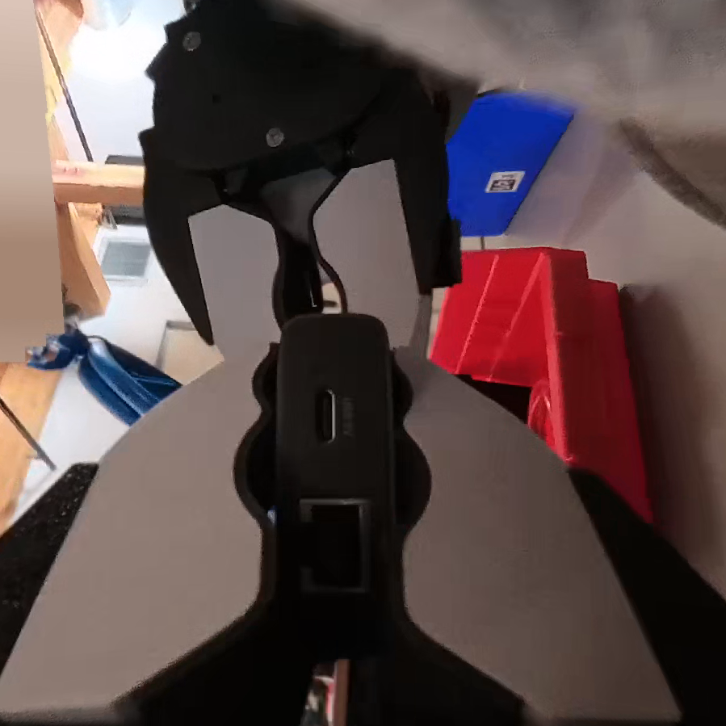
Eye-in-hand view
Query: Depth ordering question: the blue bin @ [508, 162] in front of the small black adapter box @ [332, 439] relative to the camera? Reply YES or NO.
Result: NO
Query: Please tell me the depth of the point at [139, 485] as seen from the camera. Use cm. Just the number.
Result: 8.7
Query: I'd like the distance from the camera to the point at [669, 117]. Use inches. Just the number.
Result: 3.4
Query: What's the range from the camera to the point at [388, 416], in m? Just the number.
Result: 0.102
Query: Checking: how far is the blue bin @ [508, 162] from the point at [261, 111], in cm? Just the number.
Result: 46.8
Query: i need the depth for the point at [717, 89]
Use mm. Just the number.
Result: 69
